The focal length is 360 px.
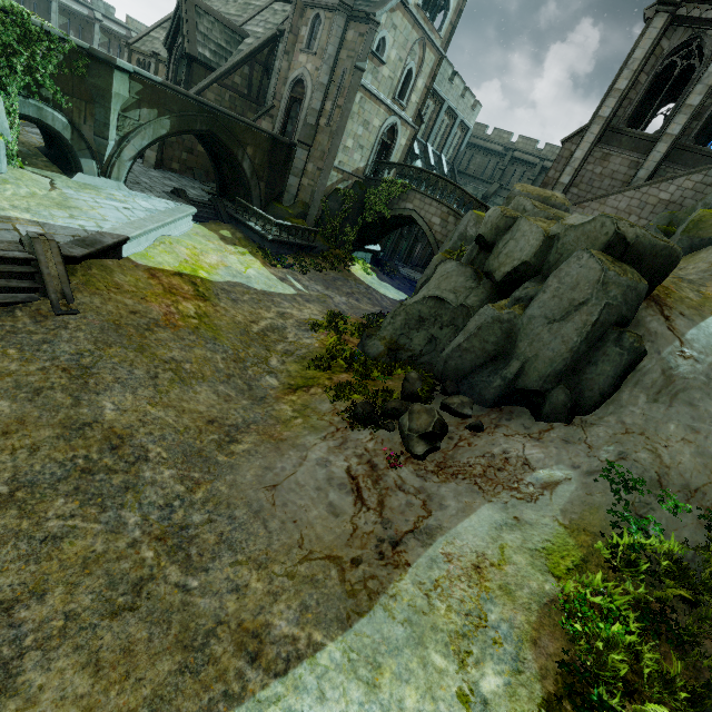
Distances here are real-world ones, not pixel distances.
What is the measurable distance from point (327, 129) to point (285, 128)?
3662 mm

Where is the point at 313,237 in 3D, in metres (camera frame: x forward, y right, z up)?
(22.97, -2.76, 7.64)

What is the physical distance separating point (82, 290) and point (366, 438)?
327 inches

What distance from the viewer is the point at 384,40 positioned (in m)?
20.6

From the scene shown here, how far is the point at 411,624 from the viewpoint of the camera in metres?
5.12

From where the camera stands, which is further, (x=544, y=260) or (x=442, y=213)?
(x=442, y=213)

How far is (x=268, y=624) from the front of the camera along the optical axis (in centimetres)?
491

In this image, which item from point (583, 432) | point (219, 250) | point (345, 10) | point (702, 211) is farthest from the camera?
point (345, 10)

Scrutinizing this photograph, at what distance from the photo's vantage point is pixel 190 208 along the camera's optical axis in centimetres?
1866

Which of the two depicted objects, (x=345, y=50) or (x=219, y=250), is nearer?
(x=219, y=250)

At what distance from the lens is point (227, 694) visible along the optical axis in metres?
4.15

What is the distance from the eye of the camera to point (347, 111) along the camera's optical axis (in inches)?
828

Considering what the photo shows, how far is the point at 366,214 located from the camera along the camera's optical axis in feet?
82.6

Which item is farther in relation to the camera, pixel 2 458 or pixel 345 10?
pixel 345 10

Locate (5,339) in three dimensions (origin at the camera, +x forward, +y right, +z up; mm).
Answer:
(7383, -7279, 335)

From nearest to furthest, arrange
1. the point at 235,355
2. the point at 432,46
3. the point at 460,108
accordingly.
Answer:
the point at 235,355
the point at 432,46
the point at 460,108

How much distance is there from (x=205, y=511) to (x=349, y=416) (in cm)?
396

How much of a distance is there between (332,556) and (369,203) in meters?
23.1

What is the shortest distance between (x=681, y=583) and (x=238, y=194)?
2627cm

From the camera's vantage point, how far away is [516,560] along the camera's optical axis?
586 cm

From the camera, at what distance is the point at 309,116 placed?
2222 centimetres

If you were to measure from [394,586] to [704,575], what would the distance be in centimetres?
477

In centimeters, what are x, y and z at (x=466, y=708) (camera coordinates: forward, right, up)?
(438, 136, -433)
